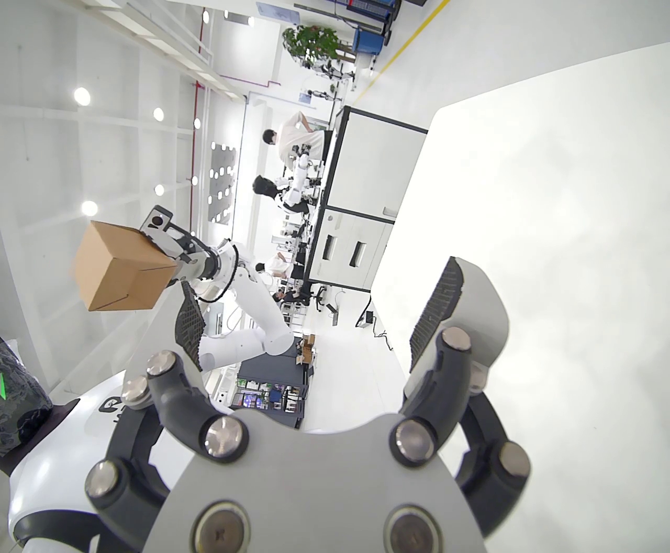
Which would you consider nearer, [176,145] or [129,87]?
[129,87]

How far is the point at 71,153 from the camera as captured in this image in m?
3.11

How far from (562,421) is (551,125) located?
14.55 inches

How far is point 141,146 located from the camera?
13.948ft

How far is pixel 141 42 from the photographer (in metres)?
3.58

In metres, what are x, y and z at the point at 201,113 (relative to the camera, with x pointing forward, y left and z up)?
(5.885, 2.868, 3.598)

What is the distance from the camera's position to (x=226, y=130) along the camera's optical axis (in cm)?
651.8

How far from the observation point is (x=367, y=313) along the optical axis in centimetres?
303.6

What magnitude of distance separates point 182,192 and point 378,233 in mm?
5970

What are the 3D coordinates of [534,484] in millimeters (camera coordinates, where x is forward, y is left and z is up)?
(244, -236, -242)

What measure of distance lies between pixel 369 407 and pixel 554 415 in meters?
2.46

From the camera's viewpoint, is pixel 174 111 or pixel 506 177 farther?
pixel 174 111

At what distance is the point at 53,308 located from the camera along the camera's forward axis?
3216mm

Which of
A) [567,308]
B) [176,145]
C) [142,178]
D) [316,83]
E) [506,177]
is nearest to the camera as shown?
[567,308]

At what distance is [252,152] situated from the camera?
6696 mm

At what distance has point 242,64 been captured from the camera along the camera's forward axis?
594.9 cm

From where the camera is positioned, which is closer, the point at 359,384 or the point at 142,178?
the point at 359,384

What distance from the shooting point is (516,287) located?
332 millimetres

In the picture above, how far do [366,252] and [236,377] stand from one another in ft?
15.45

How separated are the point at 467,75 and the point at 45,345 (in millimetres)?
5505

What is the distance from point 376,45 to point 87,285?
222.73 inches

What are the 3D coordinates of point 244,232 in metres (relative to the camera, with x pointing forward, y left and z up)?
(7.031, 2.170, 0.898)

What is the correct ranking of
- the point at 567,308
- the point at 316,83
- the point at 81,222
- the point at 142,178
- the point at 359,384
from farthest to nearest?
1. the point at 316,83
2. the point at 142,178
3. the point at 81,222
4. the point at 359,384
5. the point at 567,308
